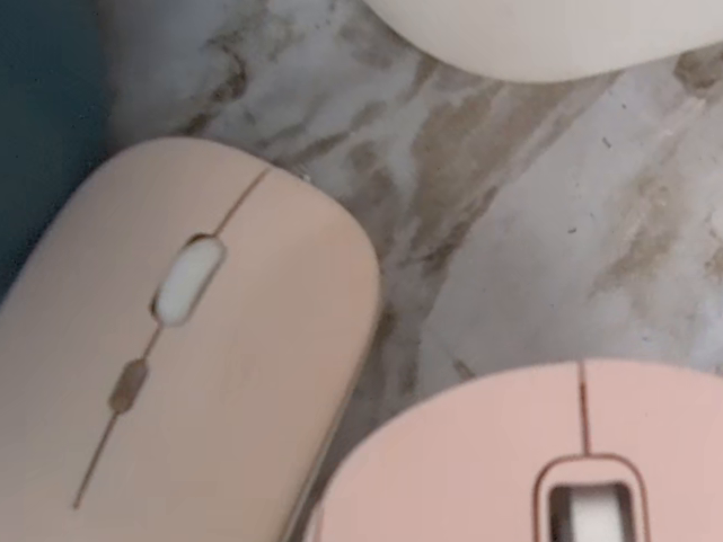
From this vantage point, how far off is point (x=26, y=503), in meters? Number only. 0.135
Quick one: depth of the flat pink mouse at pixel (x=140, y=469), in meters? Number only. 0.131
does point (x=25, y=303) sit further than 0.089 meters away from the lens yes
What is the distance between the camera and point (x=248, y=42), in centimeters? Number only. 16.4
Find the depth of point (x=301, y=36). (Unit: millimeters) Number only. 161
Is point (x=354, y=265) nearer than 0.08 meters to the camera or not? no
